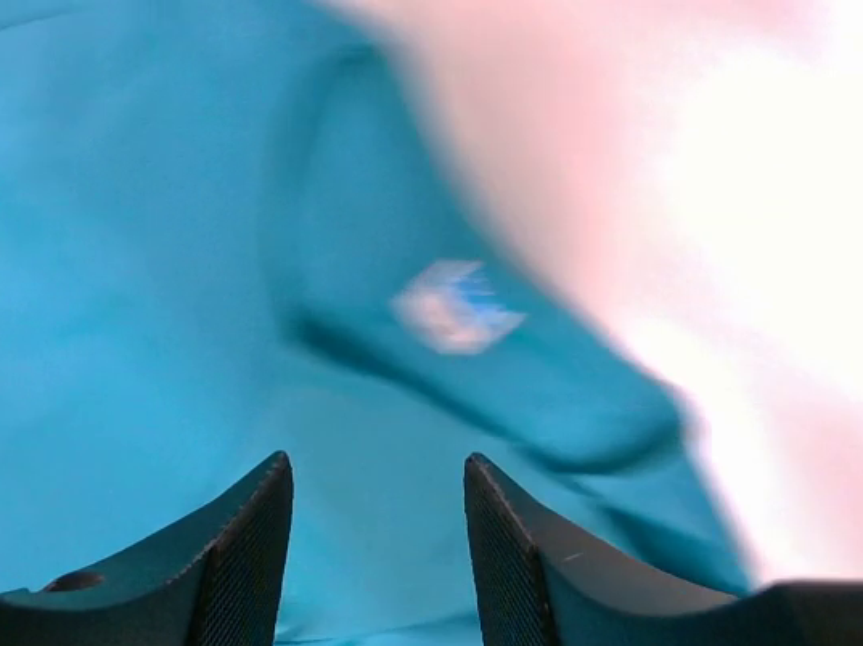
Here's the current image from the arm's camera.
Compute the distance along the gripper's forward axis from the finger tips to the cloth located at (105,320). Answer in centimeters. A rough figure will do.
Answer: 11
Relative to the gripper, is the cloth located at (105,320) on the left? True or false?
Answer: True.
